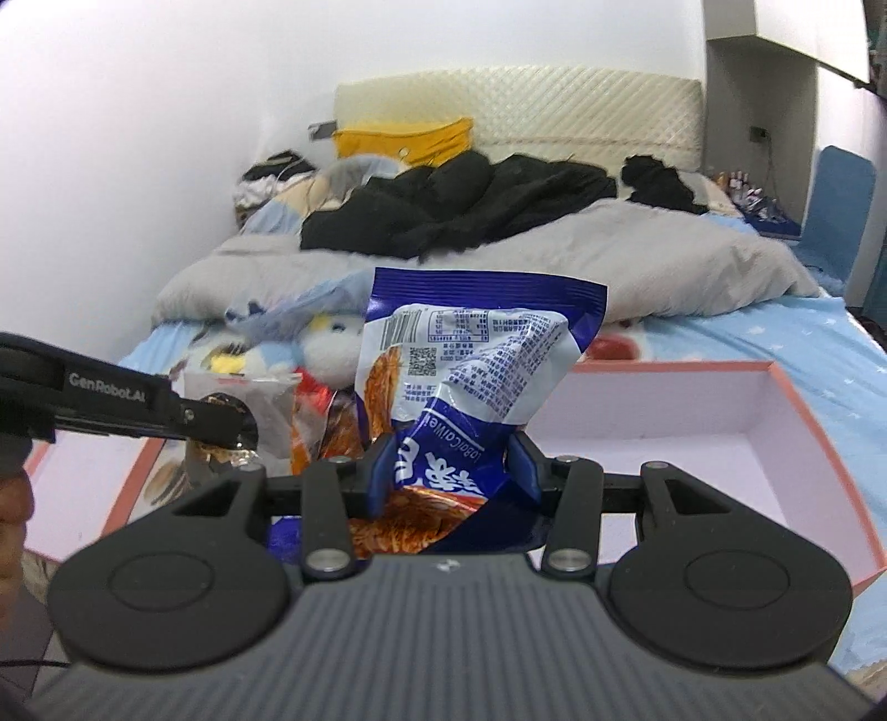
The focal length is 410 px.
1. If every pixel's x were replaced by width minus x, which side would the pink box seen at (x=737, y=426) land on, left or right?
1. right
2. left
2
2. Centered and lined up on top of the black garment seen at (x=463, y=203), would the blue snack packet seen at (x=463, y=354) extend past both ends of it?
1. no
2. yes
1
